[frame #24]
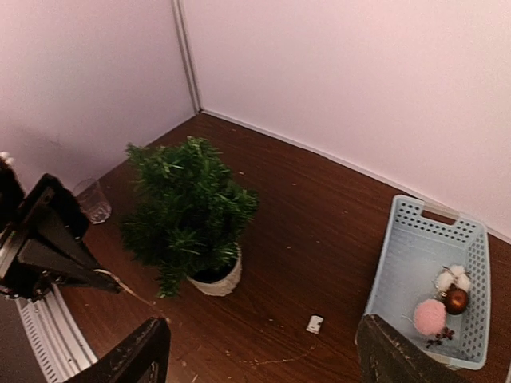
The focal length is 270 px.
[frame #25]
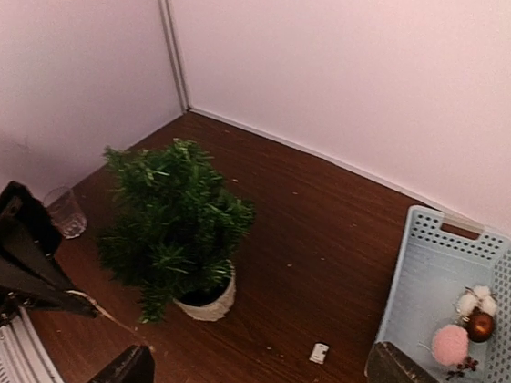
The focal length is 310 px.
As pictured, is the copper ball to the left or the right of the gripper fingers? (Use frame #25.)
right
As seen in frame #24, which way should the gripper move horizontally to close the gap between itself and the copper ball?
right
